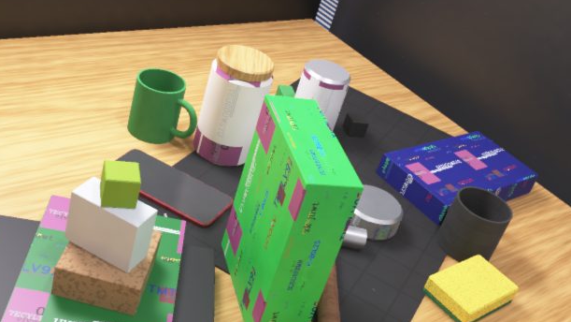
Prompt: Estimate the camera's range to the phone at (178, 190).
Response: 978mm

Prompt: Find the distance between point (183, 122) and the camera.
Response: 1140mm

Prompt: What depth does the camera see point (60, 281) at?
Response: 734mm

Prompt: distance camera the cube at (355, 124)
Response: 1224mm

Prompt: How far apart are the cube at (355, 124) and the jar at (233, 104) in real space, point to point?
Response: 285mm

